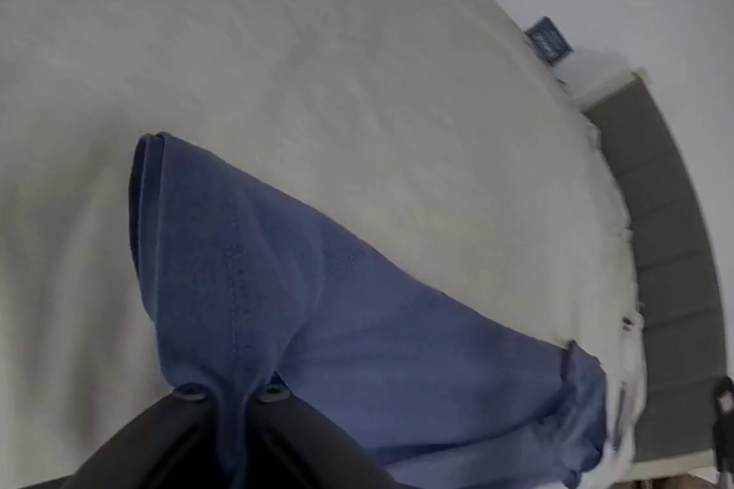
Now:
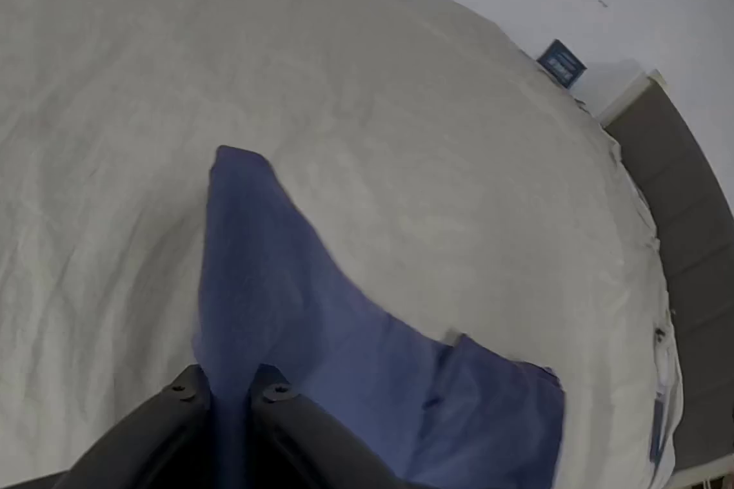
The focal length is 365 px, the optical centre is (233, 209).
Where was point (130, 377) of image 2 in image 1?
[100, 350]
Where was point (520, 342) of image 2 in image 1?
[512, 307]
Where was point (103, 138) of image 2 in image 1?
[68, 29]
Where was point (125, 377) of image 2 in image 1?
[94, 351]
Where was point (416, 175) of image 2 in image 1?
[423, 116]
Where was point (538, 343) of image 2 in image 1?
[527, 310]
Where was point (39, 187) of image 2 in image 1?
out of view
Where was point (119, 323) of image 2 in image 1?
[80, 271]
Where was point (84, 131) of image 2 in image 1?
[44, 21]
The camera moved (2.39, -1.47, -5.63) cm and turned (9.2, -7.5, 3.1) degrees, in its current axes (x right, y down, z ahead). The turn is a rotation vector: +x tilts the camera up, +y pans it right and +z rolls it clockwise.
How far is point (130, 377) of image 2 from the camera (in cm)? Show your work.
In image 1: (100, 350)
Lens distortion: too large to triangulate
Depth ≈ 19.7 cm
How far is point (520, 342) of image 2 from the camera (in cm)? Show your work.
In image 1: (512, 307)
Lens distortion: too large to triangulate
Depth ≈ 29.5 cm
